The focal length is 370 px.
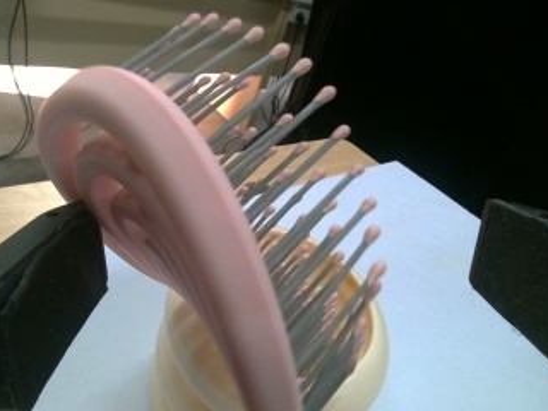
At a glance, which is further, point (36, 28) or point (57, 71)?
point (57, 71)

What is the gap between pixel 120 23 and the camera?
4.173ft

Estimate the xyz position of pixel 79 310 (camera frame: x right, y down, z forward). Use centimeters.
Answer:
(-4.2, 2.3, 7.8)

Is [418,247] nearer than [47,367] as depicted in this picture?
No

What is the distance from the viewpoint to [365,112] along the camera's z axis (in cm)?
129.3

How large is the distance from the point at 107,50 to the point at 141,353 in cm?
136.7

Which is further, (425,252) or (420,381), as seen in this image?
(425,252)

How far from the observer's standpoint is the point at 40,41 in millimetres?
1152

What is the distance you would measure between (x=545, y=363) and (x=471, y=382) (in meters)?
0.091

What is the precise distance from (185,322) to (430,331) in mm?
246

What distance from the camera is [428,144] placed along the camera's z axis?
1.140 m

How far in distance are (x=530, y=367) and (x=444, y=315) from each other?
0.074 meters

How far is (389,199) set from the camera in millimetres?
467

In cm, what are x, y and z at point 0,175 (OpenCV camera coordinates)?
(-94.0, -10.3, 120.6)

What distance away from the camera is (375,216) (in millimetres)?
429

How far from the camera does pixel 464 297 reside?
0.367 meters

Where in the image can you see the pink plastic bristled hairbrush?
[194,223]

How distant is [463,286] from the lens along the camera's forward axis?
1.243 feet
